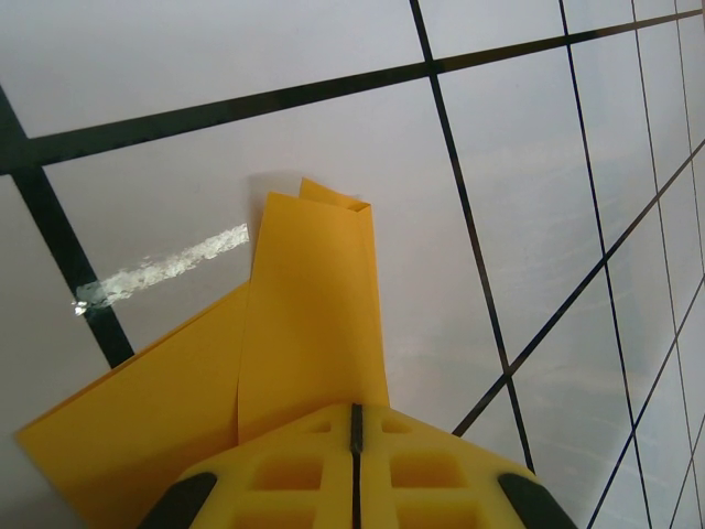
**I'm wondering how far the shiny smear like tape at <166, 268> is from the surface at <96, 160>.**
The distance is about 0.8 inches.

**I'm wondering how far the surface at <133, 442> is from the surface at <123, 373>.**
The distance is about 0.5 inches.

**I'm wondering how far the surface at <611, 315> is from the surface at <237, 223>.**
The distance is about 7.9 inches.

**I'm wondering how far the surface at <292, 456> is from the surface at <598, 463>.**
The distance is about 7.5 inches.

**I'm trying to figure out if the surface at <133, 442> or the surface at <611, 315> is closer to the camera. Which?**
The surface at <133, 442>, by the look of it.

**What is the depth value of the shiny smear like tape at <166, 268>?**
2.9 inches.

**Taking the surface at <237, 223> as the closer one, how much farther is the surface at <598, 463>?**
Close to 4.6 inches.

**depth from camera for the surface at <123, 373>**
Roughly 2.7 inches.

